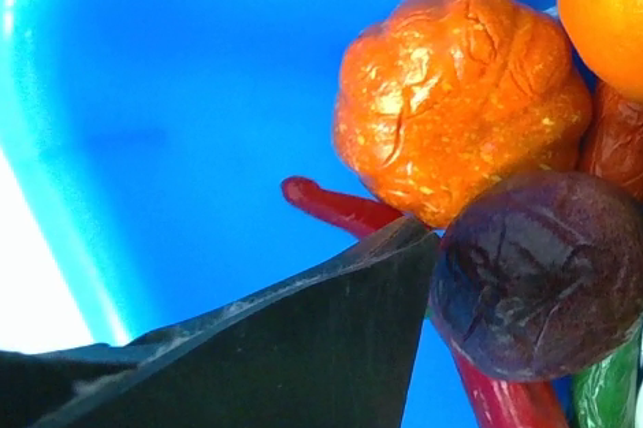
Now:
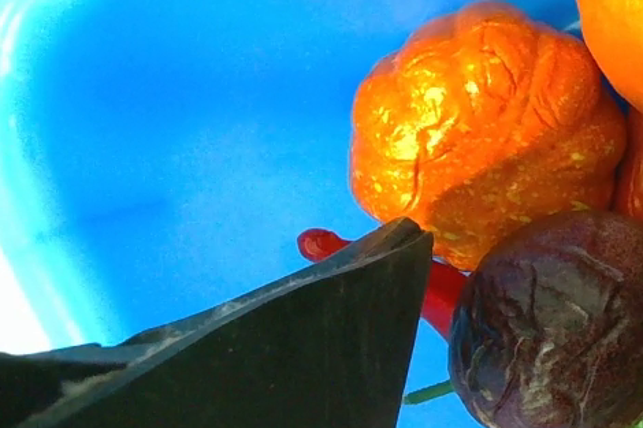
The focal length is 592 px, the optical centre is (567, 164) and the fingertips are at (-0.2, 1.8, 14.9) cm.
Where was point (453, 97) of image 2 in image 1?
[438, 58]
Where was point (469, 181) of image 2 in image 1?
[447, 138]
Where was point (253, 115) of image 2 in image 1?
[247, 64]
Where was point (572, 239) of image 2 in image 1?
[543, 200]
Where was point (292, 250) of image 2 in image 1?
[276, 193]
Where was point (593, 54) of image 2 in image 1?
[566, 29]
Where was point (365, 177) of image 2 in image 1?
[349, 130]
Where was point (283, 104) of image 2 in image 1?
[276, 56]
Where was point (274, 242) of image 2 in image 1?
[260, 183]
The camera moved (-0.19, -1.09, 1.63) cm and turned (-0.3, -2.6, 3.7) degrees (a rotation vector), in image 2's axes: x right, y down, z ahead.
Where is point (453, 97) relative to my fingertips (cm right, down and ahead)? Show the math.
Same point in image 1: (438, 58)
Lens distortion: small
Without the rotation = (438, 58) rotated by (0.3, 2.6, -3.7) degrees = (459, 63)
Shift in y = 63 - 97 = -34 px
Pixels from centre = 63 - 164 = -101 px
Depth = (focal length · move down - pixels from centre · move ahead) / shift = (592 · (-1.09) - (-101) · 1.63) / (-34) = (-645.28 - (-164.63)) / (-34) = -480.65 / (-34) = 14.1 cm
Right of the camera = (x - centre x) · depth / focal length = (453 - 567) · 14.1 / 592 = -2.7 cm
Down from the camera = (y - centre y) · depth / focal length = (97 - 164) · 14.1 / 592 = -1.6 cm
From the fingertips = (right, down, depth) - fingertips = (-2.7, -1.6, 14.1) - (-0.2, 1.8, 14.9) = (-2.5, -3.4, -0.8) cm
If I closed now, would that point be between the fingertips? no
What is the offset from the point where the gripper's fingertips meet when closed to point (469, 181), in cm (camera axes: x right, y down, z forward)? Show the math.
Same point in image 1: (447, 138)
Lens distortion: small
Without the rotation = (447, 138) rotated by (0.3, 2.6, -3.7) degrees = (473, 142)
Shift in y = 142 - 181 = -39 px
Pixels from centre = 142 - 164 = -22 px
Depth = (focal length · move down - pixels from centre · move ahead) / shift = (592 · (-1.09) - (-22) · 1.63) / (-39) = (-645.28 - (-35.86)) / (-39) = -609.42 / (-39) = 15.6 cm
Right of the camera = (x - centre x) · depth / focal length = (469 - 567) · 15.6 / 592 = -2.6 cm
Down from the camera = (y - centre y) · depth / focal length = (181 - 164) · 15.6 / 592 = 0.4 cm
From the fingertips = (right, down, depth) - fingertips = (-2.6, 0.4, 15.6) - (-0.2, 1.8, 14.9) = (-2.4, -1.4, 0.7) cm
If I closed now, would that point be between the fingertips? maybe
